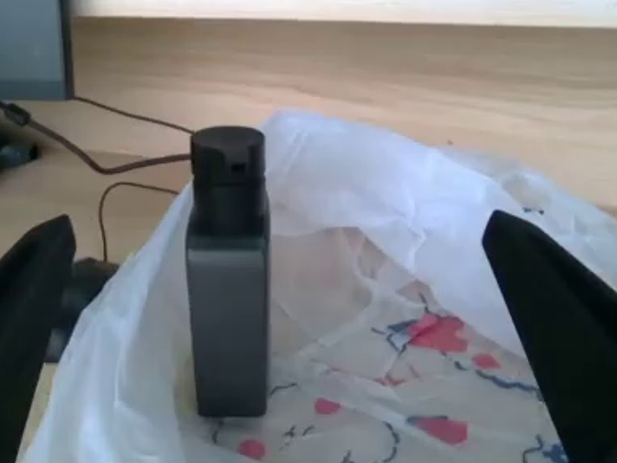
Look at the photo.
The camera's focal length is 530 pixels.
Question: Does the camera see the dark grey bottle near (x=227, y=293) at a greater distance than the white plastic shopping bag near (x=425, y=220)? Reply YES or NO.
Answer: NO.

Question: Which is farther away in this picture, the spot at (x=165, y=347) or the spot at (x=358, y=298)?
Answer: The spot at (x=358, y=298).

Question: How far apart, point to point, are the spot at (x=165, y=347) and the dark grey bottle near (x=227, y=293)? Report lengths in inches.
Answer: ~1.7 inches.

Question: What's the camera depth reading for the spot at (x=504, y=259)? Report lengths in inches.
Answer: ~4.7 inches.

